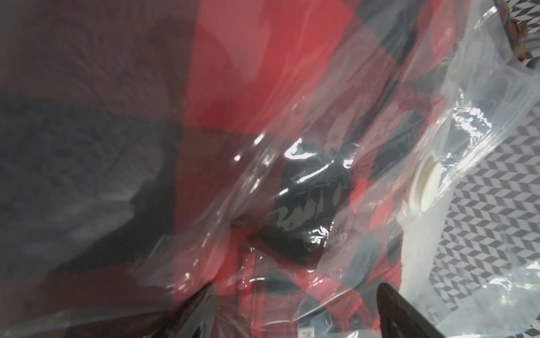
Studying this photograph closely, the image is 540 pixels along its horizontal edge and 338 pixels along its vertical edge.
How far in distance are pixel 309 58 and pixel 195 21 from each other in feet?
0.12

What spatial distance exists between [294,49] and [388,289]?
3.79 inches

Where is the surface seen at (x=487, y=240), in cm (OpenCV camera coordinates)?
(62.0, 18.3, 54.9)

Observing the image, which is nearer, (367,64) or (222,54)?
(222,54)

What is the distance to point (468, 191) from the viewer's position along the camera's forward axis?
1.784ft

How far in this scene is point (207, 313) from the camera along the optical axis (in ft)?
0.27

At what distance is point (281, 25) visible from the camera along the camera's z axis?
0.06 m

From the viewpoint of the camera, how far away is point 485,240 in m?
0.55

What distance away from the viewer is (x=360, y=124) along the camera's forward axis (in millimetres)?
89

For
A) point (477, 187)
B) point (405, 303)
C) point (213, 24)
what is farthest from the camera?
point (477, 187)

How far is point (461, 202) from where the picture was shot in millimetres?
554

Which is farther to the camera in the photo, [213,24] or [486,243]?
[486,243]

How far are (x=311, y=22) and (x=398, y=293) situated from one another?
0.10 m

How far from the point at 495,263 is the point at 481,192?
195mm

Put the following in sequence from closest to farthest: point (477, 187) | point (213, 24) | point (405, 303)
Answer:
point (213, 24)
point (405, 303)
point (477, 187)

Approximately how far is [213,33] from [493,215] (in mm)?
827

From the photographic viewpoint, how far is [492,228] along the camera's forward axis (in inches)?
21.52

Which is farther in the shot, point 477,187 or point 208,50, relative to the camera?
point 477,187

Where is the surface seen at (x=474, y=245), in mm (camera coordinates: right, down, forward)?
(594, 202, 561)

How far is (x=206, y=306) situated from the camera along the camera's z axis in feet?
0.26

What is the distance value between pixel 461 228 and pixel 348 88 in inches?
29.29

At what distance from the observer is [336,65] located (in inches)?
2.78

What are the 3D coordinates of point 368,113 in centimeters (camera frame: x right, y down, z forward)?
(4.4, -2.6, 8.9)
